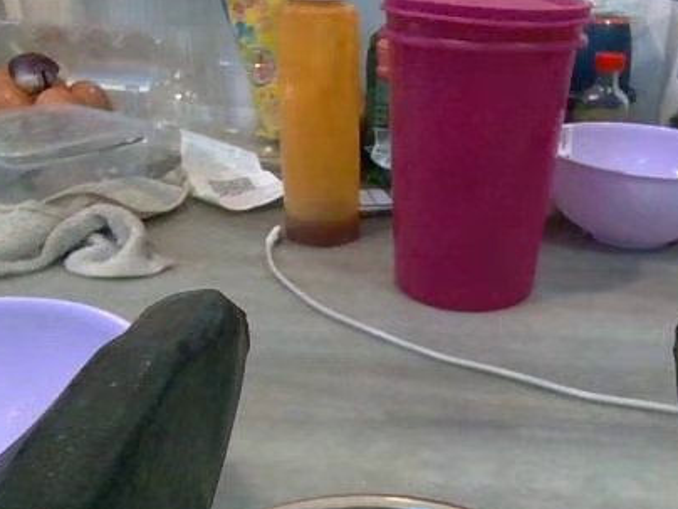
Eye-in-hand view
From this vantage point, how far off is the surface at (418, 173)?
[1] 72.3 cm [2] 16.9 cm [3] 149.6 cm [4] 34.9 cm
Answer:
4
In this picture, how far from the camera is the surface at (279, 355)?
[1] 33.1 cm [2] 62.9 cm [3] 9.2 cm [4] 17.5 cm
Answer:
1
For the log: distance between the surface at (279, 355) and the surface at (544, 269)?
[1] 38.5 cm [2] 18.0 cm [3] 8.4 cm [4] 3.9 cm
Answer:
2
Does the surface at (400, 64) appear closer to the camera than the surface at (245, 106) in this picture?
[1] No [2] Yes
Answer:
2
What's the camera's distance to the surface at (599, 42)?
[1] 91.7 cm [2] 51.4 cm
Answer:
2
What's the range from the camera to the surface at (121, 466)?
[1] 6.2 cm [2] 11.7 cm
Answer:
1
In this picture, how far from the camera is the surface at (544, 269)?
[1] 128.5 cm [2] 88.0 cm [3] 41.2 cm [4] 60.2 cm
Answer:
3
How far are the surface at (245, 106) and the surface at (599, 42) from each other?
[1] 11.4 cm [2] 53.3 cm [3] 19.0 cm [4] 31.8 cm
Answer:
4
